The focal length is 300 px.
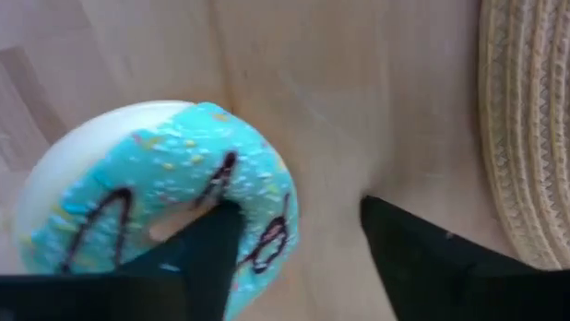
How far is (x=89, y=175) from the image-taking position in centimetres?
7.6

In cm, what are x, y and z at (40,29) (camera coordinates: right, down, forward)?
(-7.7, -4.1, 9.2)

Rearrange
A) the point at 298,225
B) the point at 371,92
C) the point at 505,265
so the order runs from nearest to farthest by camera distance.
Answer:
the point at 505,265 → the point at 371,92 → the point at 298,225

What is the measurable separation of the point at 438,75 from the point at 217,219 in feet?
0.237

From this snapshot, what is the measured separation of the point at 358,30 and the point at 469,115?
1.57 inches

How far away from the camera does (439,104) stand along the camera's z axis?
0.086 m

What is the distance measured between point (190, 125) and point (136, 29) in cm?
3.6

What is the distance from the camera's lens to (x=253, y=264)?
10.1cm

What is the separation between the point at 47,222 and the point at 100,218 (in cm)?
1.4

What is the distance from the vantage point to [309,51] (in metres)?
0.085

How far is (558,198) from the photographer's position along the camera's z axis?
8.4 centimetres

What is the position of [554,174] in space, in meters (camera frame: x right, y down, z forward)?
(0.073, 0.004, 0.081)

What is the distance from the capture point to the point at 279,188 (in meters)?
0.091

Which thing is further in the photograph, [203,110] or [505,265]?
[203,110]

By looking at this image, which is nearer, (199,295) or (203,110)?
(199,295)

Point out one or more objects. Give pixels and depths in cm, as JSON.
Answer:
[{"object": "green-iced donut", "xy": [89, 208], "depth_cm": 7.8}]

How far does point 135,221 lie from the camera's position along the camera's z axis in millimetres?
82

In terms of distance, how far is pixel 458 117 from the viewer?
3.40 inches
